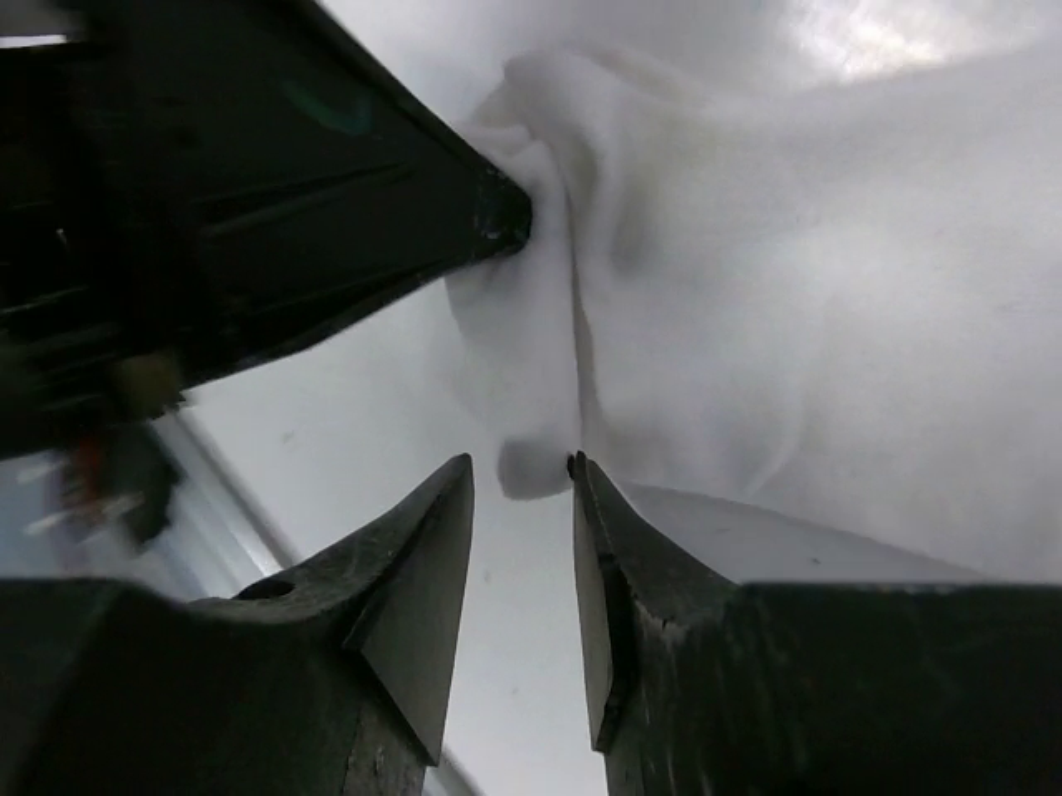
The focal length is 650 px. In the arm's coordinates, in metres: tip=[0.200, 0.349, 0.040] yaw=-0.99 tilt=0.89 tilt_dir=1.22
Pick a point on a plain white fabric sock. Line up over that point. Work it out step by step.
Plain white fabric sock: at (805, 324)
Spot straight below the gripper: (560, 459)
Offset right in the picture ≈ 0.053 m
Offset up in the picture ≈ 0.035 m
Picture right, in the arm's axes = (cos(yaw), sin(yaw)) = (cos(-0.99), sin(-0.99)) = (0.549, -0.836)
Picture up, in the arm's axes = (-sin(yaw), cos(yaw)) = (0.836, 0.549)
Move = offset right × picture right + offset up × picture up = 0.053 × (0.549, -0.836) + 0.035 × (0.836, 0.549) = (0.058, -0.025) m
New position = tip + move = (0.200, 0.349) + (0.058, -0.025) = (0.258, 0.324) m
Distance to move = √(0.058² + (-0.025)²) = 0.063 m
Lined up to begin with (within 0.02 m)? 0.063 ≥ 0.02, so no
